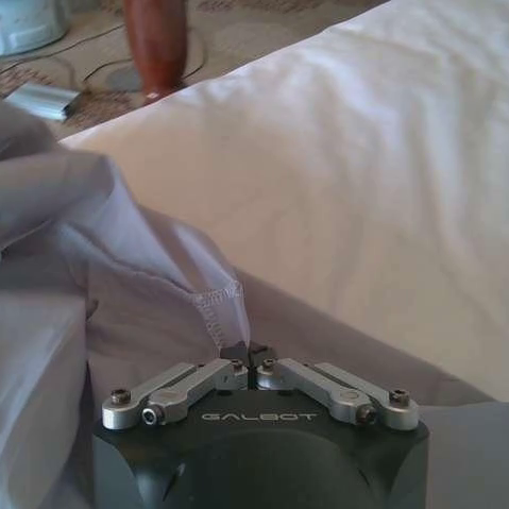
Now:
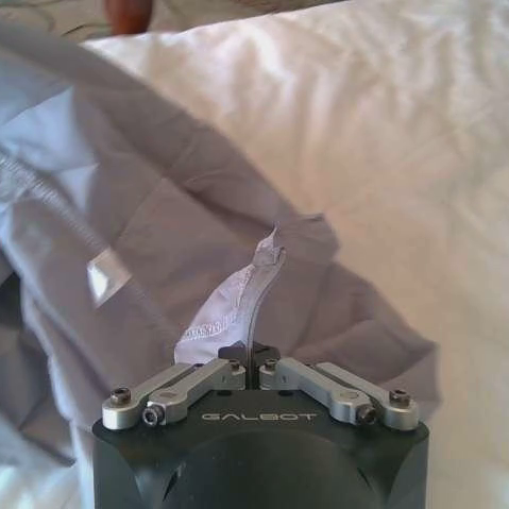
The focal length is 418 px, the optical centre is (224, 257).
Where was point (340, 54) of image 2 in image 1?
[436, 65]
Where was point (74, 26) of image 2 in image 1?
[95, 67]
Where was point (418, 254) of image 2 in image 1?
out of view
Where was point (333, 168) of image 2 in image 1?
[493, 242]
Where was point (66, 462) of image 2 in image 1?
out of view
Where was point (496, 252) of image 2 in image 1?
out of view
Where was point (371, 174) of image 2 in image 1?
out of view
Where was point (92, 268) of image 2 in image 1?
out of view
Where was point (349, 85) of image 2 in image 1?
[466, 107]
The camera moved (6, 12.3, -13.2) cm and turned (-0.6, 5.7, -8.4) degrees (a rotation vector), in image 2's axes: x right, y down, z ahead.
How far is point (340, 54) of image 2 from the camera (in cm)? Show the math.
In image 1: (436, 65)
Lens distortion: small
Corrected for the turn = (436, 65) rotated by (0.6, -5.7, 8.4) degrees = (411, 98)
Shift in x = 411 − 340 = 71 px
Pixels from centre = 411 − 224 = 187 px
Depth = (focal length × move right − pixels from centre × move ahead) / shift = (418 × 6 − 187 × (-13.2)) / 71 = (2508 − (-2468.4)) / 71 = 4976.4 / 71 = 70.1 cm
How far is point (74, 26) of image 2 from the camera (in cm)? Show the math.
In image 1: (95, 67)
Lens distortion: small
Corrected for the turn = (95, 67) rotated by (0.6, -5.7, 8.4) degrees = (78, 35)
Shift in y = 35 − 26 = 9 px, too small to triangulate
Depth ≈ 192.2 cm
